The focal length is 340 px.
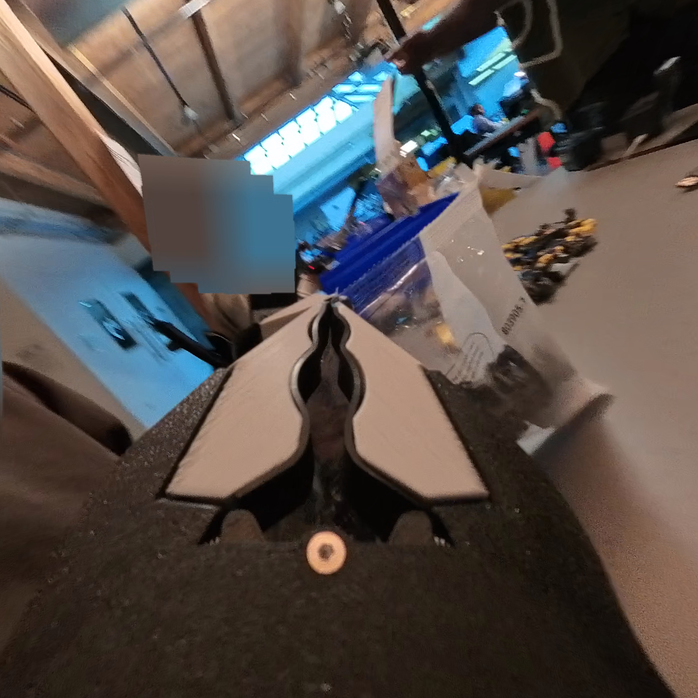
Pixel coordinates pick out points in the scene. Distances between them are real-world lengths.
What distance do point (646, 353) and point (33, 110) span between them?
7.703ft

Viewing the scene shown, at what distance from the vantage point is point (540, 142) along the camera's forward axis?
3.350 m

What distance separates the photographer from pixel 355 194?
2.694 metres

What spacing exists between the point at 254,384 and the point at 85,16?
113.60 inches

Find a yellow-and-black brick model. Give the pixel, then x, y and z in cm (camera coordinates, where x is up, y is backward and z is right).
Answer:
[550, 248], at (12.2, -41.8, 24.2)

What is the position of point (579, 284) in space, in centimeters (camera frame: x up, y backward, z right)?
(6.2, -33.3, 21.8)

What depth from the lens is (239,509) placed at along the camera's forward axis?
6.3cm

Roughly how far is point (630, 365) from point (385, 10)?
179.2 cm

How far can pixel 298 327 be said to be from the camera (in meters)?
0.113

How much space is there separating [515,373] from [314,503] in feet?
0.375

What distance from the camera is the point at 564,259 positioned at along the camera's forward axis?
1.232ft

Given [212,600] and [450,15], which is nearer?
[212,600]

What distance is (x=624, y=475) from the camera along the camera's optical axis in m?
0.172

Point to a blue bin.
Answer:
(382, 254)

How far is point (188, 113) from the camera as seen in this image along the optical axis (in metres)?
4.441

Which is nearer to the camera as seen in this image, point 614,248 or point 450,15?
point 614,248

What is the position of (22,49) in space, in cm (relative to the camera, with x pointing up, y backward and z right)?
(133.4, -139.6, -145.7)

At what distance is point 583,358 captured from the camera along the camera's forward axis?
0.251 metres

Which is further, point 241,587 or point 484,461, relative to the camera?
point 484,461
